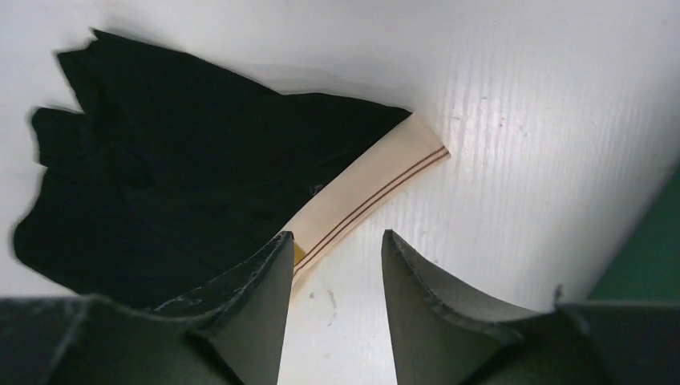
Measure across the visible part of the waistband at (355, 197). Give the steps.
Actual span ≈ 3.4 cm
Opposite edges: (337, 176), (369, 213)
Span in pixels = √((369 - 337)² + (213 - 176)²) = 49 px
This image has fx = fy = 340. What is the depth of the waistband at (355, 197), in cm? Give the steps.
Distance = focal length × actual span / span in pixels = 340 × 3.4 / 49 = 23.6 cm
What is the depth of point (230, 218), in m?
0.260
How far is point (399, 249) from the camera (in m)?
0.115
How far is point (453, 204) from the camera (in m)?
0.225
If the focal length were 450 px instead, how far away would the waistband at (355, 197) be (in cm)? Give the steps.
Distance = focal length × actual span / span in pixels = 450 × 3.4 / 49 = 31.2 cm
